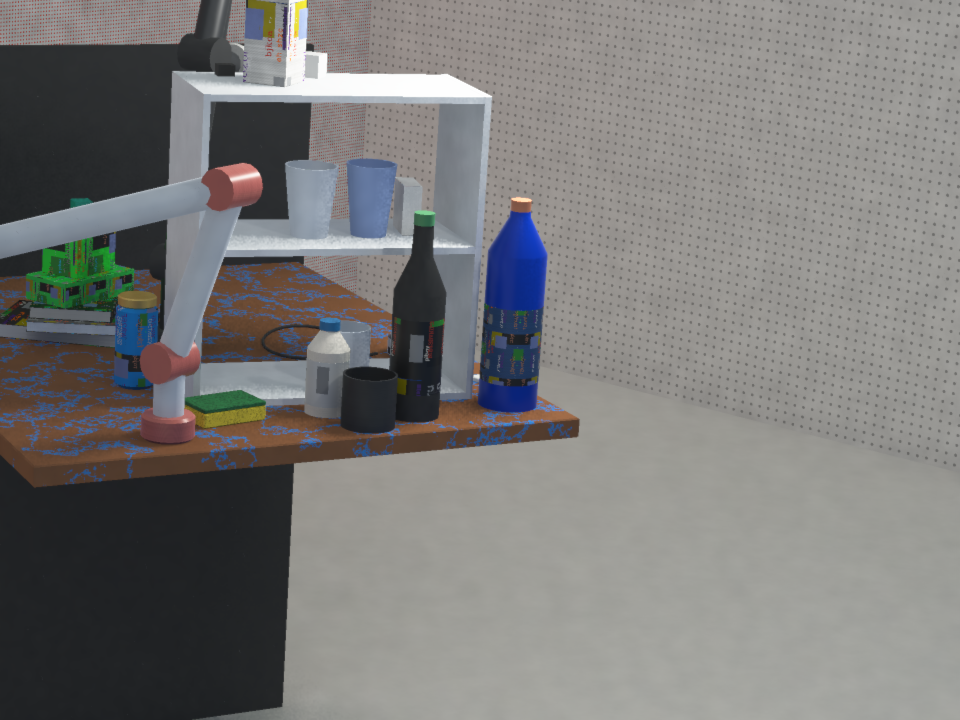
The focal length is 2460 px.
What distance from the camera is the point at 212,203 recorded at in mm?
3246

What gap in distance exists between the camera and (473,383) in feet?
12.395

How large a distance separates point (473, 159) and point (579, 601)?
1964 millimetres

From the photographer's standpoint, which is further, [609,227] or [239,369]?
[609,227]

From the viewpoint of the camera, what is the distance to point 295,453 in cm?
342.3

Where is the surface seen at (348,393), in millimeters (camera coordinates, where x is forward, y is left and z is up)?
(3484, 186, -47)

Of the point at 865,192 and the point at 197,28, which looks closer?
the point at 197,28

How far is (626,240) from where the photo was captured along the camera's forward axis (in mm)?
7031

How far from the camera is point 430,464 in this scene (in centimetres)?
628.8

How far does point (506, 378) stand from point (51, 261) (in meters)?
0.772

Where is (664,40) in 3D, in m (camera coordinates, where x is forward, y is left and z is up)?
(6.841, -0.512, 0.887)

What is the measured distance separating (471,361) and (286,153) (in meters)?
0.907

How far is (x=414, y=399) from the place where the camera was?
354.5 cm

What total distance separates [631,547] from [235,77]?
7.992 ft

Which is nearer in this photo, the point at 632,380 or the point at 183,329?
the point at 183,329

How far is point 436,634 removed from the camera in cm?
515.0

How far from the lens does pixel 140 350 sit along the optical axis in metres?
3.603
